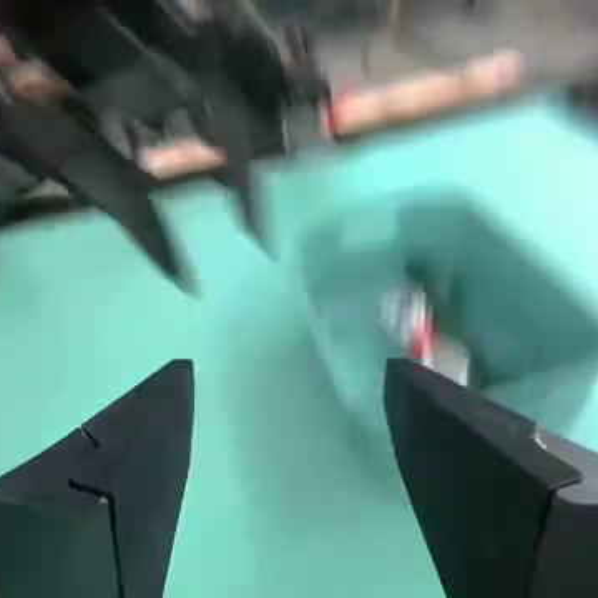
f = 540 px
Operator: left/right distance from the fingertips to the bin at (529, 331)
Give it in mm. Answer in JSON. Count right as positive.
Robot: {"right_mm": 167}
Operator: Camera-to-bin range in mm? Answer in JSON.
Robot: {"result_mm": 345}
